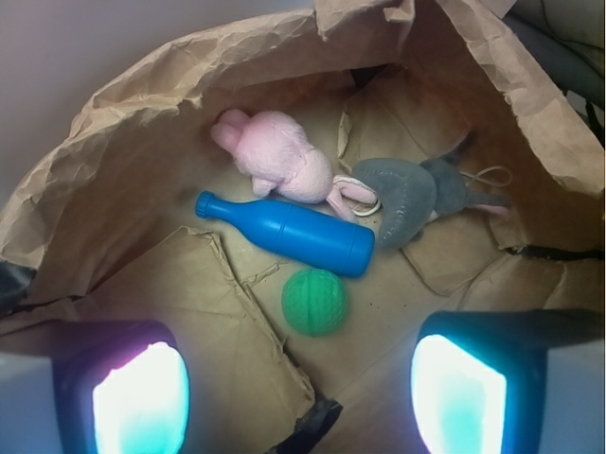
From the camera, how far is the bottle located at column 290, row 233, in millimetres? About 183 millimetres
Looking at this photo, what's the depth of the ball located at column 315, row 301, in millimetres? About 169 millimetres
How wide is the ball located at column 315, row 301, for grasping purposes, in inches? About 1.5 inches
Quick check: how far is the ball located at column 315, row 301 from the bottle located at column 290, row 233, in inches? About 1.6 inches
